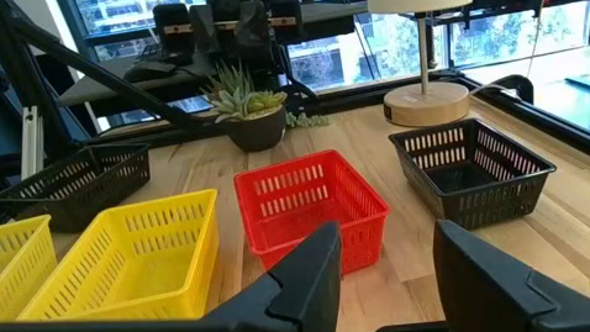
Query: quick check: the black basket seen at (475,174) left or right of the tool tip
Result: right
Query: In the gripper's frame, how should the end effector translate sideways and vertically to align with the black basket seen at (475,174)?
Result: right 13.6 centimetres, then down 11.5 centimetres
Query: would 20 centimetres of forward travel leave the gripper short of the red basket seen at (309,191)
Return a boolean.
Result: true
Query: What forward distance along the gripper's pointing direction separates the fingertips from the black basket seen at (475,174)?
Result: approximately 34.3 centimetres
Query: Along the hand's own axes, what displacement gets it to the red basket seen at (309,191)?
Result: left 5.7 centimetres, then down 12.5 centimetres, then forward 31.5 centimetres
